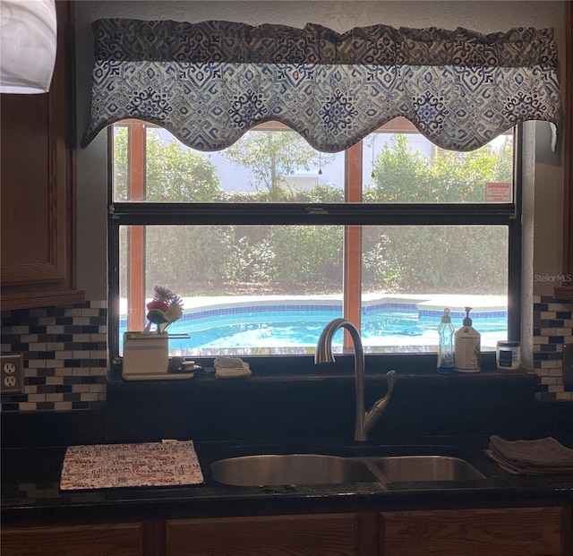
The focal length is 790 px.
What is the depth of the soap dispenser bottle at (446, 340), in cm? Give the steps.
Opposite edges: (446, 307), (445, 372)
True size ≈ 21.9 cm
Size in the image = √((446 - 445)² + (372 - 307)²) = 65 px
Distance = focal length × true size / size in the image = 790 × 21.9 / 65 = 266.2 cm
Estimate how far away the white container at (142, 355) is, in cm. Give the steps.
Opposite edges: (122, 356), (169, 356)
True size ≈ 14.7 cm
Size in the image = 169 - 122 = 47 px
Distance = focal length × true size / size in the image = 790 × 14.7 / 47 = 247.1 cm
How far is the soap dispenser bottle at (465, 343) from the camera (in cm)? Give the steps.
Opposite edges: (467, 307), (467, 372)
True size ≈ 21.9 cm
Size in the image = 372 - 307 = 65 px
Distance = focal length × true size / size in the image = 790 × 21.9 / 65 = 266.2 cm
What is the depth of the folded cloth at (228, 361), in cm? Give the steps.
Opposite edges: (213, 363), (246, 363)
True size ≈ 10.6 cm
Size in the image = 246 - 213 = 33 px
Distance = focal length × true size / size in the image = 790 × 10.6 / 33 = 253.8 cm
